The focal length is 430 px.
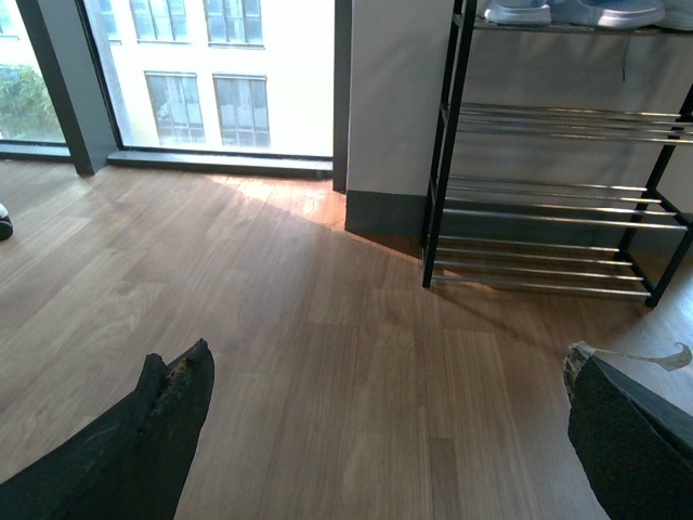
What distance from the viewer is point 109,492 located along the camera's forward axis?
0.205 ft

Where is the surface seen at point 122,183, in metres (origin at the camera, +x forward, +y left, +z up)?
(1.458, 0.758, 0.280)

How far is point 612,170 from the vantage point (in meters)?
1.08

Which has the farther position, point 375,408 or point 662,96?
point 662,96

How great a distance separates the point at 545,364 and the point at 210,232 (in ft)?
2.87

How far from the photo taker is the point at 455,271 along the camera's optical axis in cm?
102.8

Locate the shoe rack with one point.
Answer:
(547, 207)

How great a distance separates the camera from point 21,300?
929mm

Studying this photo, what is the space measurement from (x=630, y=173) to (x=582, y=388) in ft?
3.99

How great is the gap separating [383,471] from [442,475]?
0.272ft

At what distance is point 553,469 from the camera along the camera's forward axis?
0.62 meters

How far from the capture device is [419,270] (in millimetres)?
1026

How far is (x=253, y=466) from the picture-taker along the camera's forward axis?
0.62m

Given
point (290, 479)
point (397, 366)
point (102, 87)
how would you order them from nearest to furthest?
point (290, 479)
point (397, 366)
point (102, 87)

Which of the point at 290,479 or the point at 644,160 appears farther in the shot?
the point at 644,160

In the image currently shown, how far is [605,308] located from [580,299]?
5.0 centimetres

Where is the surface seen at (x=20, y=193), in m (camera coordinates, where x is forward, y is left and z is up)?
(1.388, 1.058, 0.236)

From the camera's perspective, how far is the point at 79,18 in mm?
1381
